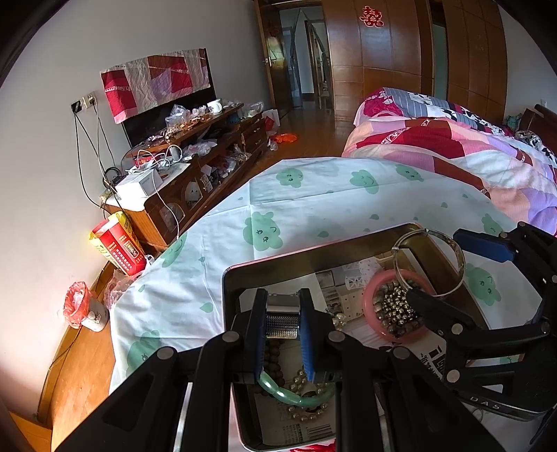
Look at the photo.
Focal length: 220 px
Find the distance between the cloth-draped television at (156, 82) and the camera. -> 96 cm
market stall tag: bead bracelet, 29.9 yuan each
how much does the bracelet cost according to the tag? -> 29.9 yuan
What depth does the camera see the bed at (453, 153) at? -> 50 cm
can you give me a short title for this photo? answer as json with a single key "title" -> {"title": "robot gripper at work in a lived-in room"}
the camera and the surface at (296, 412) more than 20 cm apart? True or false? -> false
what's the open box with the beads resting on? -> a white cloth with green flowers
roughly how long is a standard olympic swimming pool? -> 50 metres
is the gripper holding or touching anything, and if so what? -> it looks like it has a thin silvery ring, like a bangle, at its right-hand finger.
